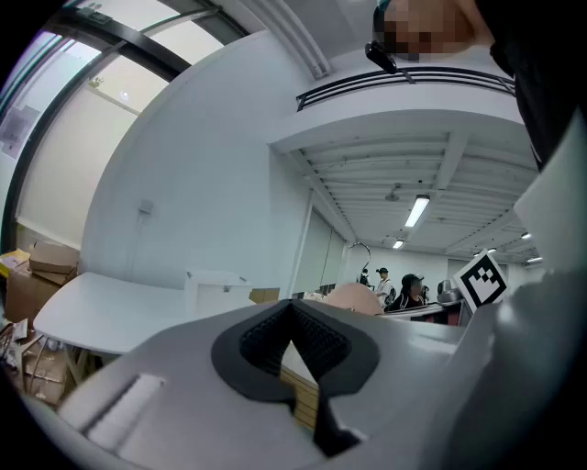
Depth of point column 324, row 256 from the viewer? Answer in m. 3.70 meters from the camera.
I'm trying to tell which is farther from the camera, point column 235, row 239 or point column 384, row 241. Point column 384, row 241 is further.
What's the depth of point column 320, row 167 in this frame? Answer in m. 2.10 meters or so.
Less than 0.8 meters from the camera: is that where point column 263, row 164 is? No
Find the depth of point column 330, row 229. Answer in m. Approximately 3.89 meters.
